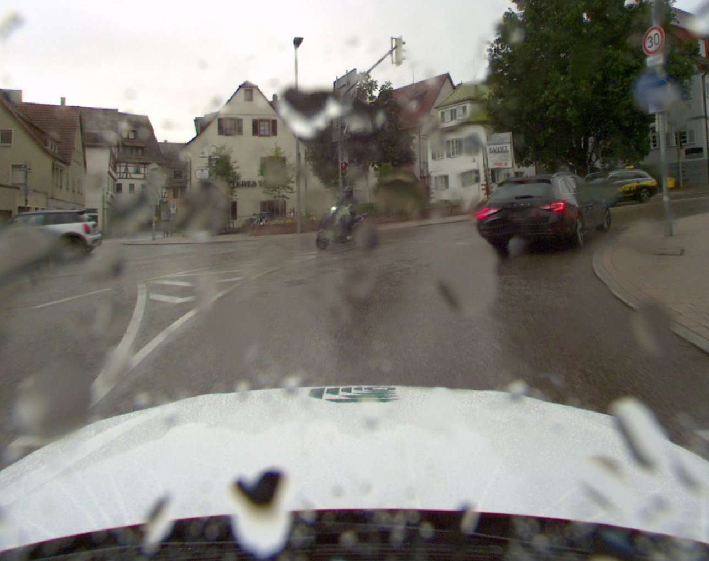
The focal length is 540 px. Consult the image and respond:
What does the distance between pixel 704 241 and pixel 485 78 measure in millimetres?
26507

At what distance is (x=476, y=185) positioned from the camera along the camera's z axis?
158 ft

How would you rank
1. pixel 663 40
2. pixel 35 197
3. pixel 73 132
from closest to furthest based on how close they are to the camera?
1. pixel 663 40
2. pixel 35 197
3. pixel 73 132

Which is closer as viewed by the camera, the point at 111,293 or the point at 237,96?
the point at 111,293

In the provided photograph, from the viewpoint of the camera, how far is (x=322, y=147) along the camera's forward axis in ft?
84.1

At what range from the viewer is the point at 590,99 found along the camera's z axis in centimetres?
3001

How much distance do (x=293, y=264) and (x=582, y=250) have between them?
545cm

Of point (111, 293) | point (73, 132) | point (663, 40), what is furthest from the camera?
point (73, 132)

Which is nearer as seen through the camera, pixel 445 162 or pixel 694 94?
pixel 694 94

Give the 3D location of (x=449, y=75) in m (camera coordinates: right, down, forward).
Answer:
(11.47, -24.37, 61.80)

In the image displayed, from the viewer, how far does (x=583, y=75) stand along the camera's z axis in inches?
1095

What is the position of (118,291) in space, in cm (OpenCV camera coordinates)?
(-378, 14, 867)

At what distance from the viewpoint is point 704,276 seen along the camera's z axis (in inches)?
276

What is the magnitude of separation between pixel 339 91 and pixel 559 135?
1549 centimetres

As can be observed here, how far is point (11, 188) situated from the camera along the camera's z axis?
111 ft

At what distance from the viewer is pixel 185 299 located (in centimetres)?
767

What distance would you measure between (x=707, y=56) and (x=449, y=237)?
31.4 metres

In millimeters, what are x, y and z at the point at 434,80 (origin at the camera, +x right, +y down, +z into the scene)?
(9865, -23900, 62415)

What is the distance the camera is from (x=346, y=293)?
7553 millimetres

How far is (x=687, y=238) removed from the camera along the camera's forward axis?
1006cm

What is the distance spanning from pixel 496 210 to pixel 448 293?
11.2ft

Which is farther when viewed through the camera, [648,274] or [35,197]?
[35,197]

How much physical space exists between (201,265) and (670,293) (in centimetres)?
845
